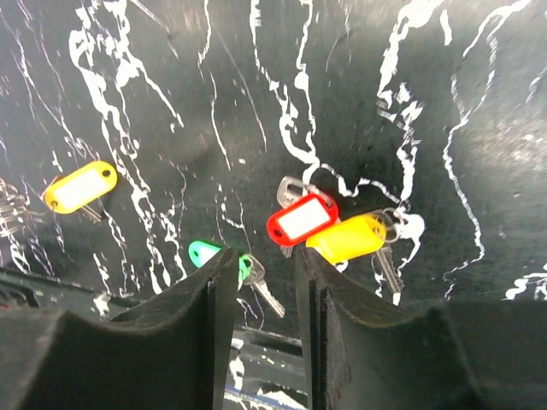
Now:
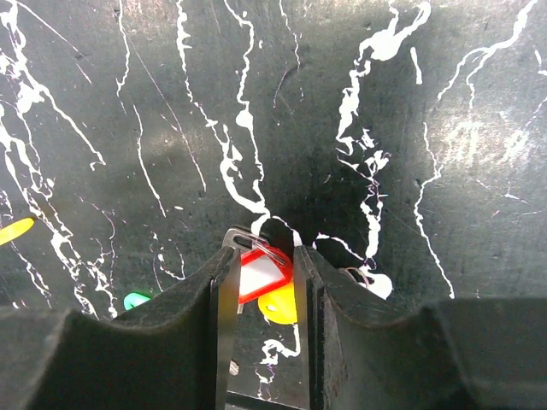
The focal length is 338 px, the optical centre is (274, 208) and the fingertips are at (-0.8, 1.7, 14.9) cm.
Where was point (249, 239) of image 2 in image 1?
[300, 186]
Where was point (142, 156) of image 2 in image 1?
[214, 117]
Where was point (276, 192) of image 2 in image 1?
[325, 143]
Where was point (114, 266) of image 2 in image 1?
[182, 217]
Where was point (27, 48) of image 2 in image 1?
[130, 33]
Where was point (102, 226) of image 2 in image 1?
[176, 181]
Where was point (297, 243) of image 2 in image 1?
[341, 190]
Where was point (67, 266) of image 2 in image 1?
[142, 219]
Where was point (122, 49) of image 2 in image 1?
[205, 28]
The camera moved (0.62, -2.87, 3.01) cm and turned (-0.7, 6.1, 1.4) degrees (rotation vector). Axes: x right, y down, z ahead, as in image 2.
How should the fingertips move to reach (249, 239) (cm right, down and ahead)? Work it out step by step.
Match in image 1: (300, 186)
Lens distortion: small
With the camera's turn undone = (300, 186) rotated by (0.7, -6.1, -1.4) degrees = (263, 182)
Disparity in y = 182 - 239 = -57 px
Pixels from centre = 182 - 208 = -26 px
Depth = (focal length × move down - pixels from centre × move ahead) / disparity = (338 × (-2.87) - (-26) × 3.01) / (-57) = (-970.06 - (-78.26)) / (-57) = -891.8 / (-57) = 15.6 cm
Right of the camera = (x - centre x) × depth / focal length = (249 - 274) × 15.6 / 338 = -1.2 cm
Down from the camera = (y - centre y) × depth / focal length = (239 - 208) × 15.6 / 338 = 1.4 cm
From the fingertips = (right, down, depth) - fingertips = (-1.2, 1.4, 15.6) - (-0.8, 1.7, 14.9) = (-0.4, -0.3, 0.7) cm
Is that point where the fingertips would close? maybe
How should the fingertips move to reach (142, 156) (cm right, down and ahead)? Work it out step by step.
Match in image 1: (214, 117)
Lens distortion: small
With the camera's turn undone = (214, 117) rotated by (0.7, -6.1, -1.4) degrees = (173, 112)
Disparity in y = 112 - 156 = -44 px
Pixels from centre = 112 - 208 = -96 px
Depth = (focal length × move down - pixels from centre × move ahead) / disparity = (338 × (-2.87) - (-96) × 3.01) / (-44) = (-970.06 - (-288.96)) / (-44) = -681.1 / (-44) = 15.5 cm
Right of the camera = (x - centre x) × depth / focal length = (142 - 274) × 15.5 / 338 = -6.1 cm
Down from the camera = (y - centre y) × depth / focal length = (156 - 208) × 15.5 / 338 = -2.4 cm
From the fingertips = (right, down, depth) - fingertips = (-6.1, -2.4, 15.5) - (-0.8, 1.7, 14.9) = (-5.3, -4.1, 0.6) cm
Is that point where the fingertips would close? no
